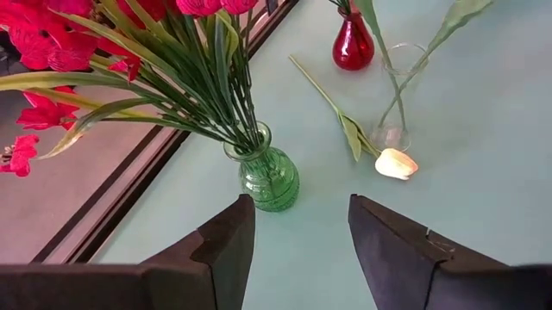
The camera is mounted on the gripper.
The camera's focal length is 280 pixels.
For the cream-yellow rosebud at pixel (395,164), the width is 1.7in.
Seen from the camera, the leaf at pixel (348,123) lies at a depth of 16.1in.
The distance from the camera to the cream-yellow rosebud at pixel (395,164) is 13.6in.
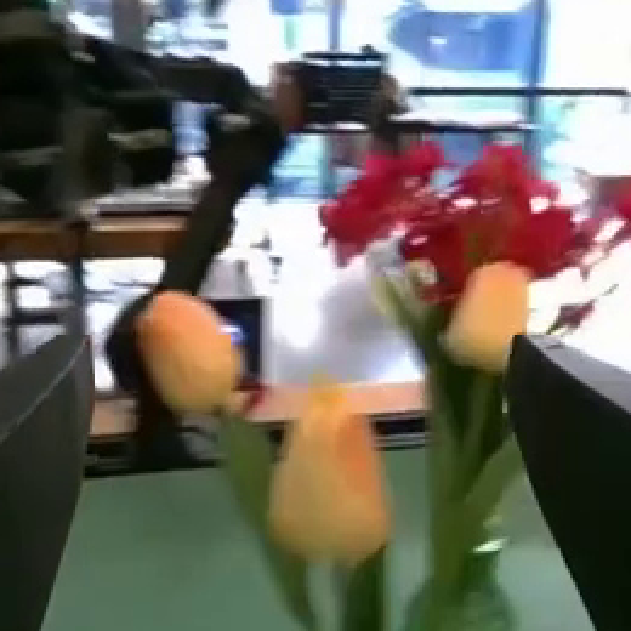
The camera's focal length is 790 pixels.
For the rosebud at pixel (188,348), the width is 1.3in.
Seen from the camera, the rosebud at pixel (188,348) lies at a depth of 11.5in.
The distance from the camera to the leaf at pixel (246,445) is 12.2in.
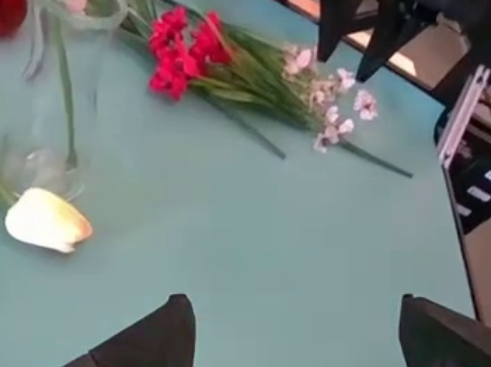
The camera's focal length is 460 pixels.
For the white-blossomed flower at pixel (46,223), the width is 1.7in.
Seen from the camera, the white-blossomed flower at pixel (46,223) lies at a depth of 10.9in.
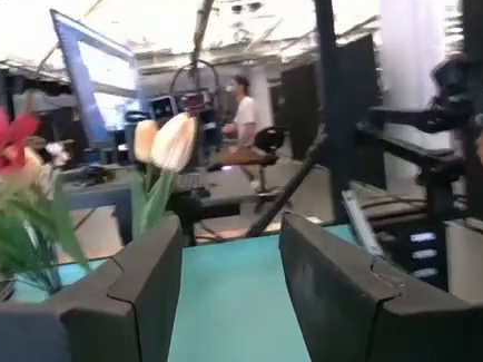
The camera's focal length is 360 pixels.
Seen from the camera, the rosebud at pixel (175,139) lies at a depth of 11.3in.
